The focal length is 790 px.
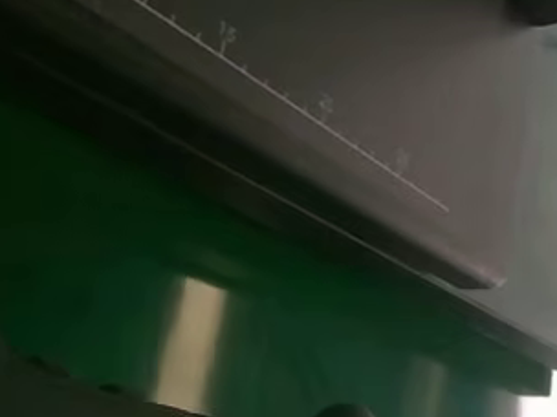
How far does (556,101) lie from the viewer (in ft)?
1.29

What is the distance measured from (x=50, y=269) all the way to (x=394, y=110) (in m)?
0.12

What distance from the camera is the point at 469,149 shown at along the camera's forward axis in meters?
0.30

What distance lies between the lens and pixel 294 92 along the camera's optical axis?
0.24m

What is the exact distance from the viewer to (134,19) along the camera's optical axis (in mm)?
211

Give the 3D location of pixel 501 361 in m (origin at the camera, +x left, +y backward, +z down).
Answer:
(-0.129, -0.440, 0.089)

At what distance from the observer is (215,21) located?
226mm

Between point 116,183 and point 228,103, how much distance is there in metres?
0.07

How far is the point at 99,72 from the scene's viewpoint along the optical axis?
21.9cm

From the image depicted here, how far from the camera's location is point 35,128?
268 millimetres

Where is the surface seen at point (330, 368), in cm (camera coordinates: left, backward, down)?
(-2.4, -35.3, 7.2)

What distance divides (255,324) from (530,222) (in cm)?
14.6

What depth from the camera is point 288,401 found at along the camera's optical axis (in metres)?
0.34

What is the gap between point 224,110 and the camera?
0.757ft

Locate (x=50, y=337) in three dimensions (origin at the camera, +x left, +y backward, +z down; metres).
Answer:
(0.070, -0.272, 0.042)

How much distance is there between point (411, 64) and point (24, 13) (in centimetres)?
13.1
